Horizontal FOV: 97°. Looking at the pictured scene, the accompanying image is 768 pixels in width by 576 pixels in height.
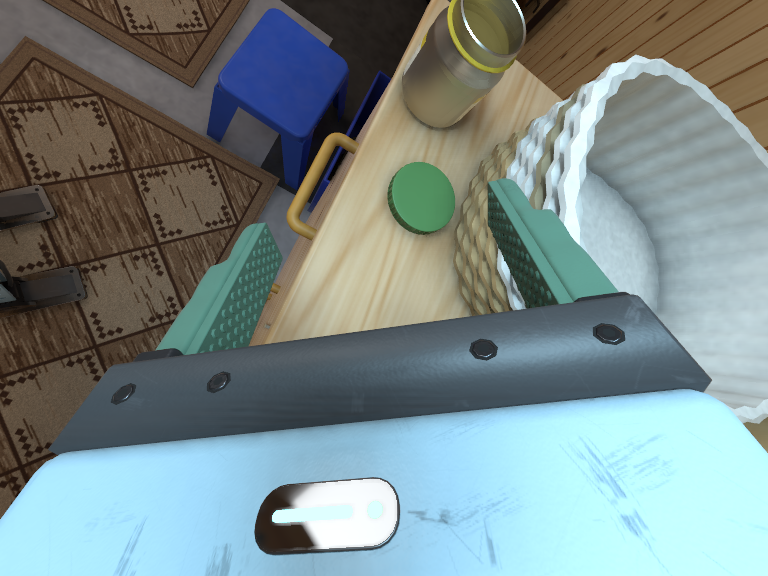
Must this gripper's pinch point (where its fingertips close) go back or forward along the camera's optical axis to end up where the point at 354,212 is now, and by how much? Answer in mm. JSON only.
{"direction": "forward", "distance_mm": 134}

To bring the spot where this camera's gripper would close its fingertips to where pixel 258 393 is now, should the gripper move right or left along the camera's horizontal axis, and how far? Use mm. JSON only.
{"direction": "left", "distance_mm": 20}

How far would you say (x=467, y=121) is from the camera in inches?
13.26

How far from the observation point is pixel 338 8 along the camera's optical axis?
1.29m

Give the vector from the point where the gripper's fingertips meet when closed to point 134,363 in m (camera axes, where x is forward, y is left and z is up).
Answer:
(-0.075, 0.052, -0.045)

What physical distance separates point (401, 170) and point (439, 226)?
58mm

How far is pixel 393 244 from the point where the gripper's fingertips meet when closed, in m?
0.15

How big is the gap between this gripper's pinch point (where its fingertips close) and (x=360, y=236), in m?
0.14

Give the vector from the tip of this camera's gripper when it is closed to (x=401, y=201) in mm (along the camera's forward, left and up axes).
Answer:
(139, -18, 45)

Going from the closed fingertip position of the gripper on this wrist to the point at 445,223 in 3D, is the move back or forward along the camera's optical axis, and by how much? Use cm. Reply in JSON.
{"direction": "forward", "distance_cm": 15.4}

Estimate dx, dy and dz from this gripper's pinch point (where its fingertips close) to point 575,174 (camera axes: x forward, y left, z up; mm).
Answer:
(58, -120, 40)

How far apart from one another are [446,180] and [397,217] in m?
0.06

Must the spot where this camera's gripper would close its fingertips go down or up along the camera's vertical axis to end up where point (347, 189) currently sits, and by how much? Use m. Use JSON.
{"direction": "up", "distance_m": 0.053}

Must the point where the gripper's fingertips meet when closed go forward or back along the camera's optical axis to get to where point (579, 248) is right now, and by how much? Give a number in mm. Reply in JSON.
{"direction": "back", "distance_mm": 55}

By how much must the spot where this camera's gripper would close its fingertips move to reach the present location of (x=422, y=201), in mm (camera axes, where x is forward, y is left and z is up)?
(147, -37, 47)

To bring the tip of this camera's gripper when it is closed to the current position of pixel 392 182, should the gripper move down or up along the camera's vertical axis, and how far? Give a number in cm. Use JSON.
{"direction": "up", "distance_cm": 6.2}

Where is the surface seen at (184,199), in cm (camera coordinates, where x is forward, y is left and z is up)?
(103.7, 60.8, 27.0)

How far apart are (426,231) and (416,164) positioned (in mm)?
60

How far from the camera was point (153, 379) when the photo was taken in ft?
0.23

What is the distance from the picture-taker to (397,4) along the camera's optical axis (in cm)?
139.1
